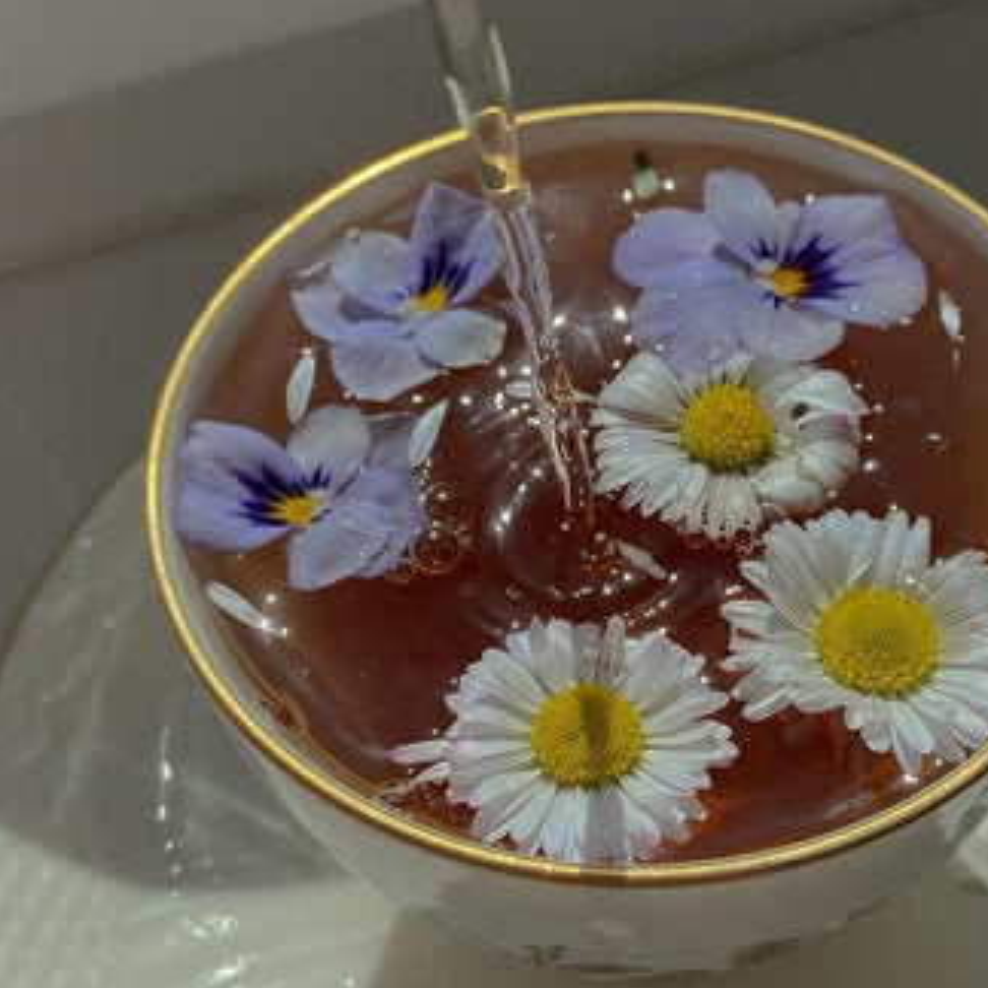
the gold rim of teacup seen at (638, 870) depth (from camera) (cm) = 29.3
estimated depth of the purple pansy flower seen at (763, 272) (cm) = 33.3
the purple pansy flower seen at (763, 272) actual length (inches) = 1.1
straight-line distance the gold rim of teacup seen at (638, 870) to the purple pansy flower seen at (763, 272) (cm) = 6.7
